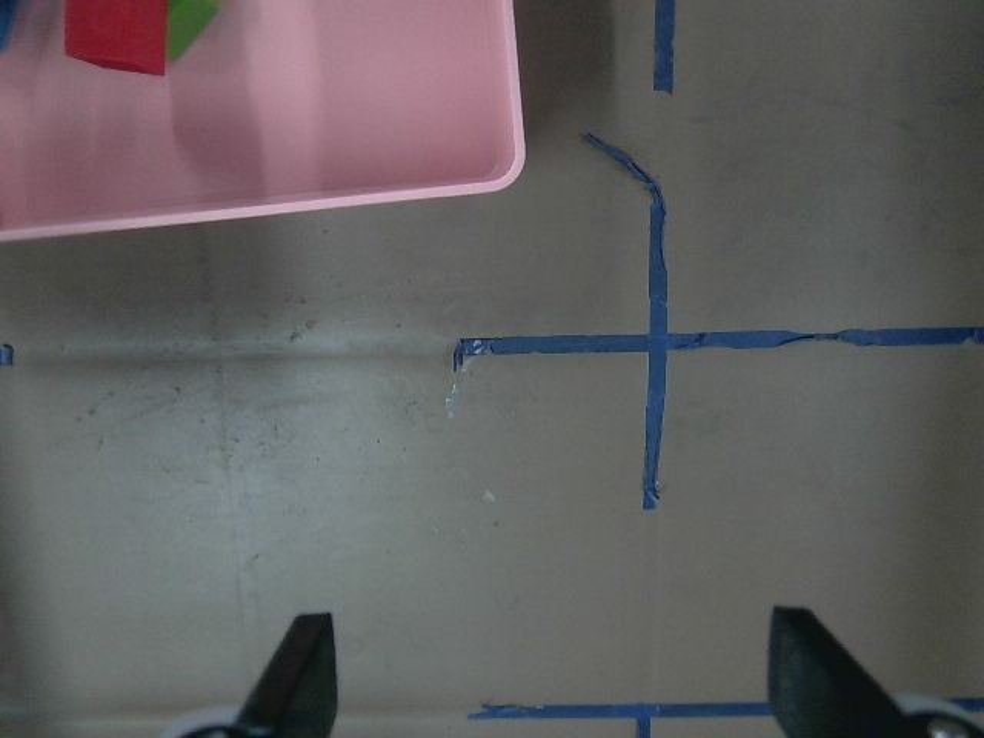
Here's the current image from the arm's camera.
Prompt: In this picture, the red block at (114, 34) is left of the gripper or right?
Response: Left

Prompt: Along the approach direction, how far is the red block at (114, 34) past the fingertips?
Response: Approx. 173 millimetres

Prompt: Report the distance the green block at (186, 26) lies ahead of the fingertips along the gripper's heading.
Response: Approx. 222 millimetres

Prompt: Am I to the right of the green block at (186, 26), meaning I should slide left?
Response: Yep

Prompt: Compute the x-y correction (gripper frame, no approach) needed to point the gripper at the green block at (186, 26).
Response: Left 168 millimetres, up 207 millimetres

